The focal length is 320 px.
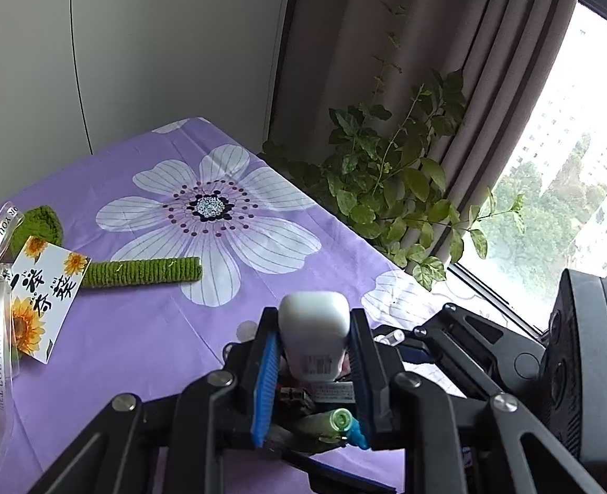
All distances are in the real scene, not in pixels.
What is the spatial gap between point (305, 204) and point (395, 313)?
167mm

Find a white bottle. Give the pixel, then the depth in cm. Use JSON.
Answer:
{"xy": [314, 320], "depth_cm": 10.7}

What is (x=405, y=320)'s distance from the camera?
0.298m

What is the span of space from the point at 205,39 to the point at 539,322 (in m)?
1.389

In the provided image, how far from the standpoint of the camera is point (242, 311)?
0.282 m

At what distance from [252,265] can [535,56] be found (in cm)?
63.7

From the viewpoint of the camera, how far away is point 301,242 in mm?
347

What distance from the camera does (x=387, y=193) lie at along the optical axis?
0.647 metres

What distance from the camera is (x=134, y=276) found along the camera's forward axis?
26.3cm

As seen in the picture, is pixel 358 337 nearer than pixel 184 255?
Yes

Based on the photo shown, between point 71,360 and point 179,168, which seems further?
point 179,168

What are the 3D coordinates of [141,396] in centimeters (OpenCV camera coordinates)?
(-12.9, 11.8, 21.2)

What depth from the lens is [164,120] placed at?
66.7 cm

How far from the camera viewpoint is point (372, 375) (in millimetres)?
81

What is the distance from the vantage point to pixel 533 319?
965 millimetres

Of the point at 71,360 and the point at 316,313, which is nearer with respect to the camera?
the point at 316,313

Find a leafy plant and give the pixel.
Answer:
(395, 189)

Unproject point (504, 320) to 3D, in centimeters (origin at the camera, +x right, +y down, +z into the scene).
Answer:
(72.0, 27.1, 97.9)

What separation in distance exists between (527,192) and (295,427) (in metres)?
0.951
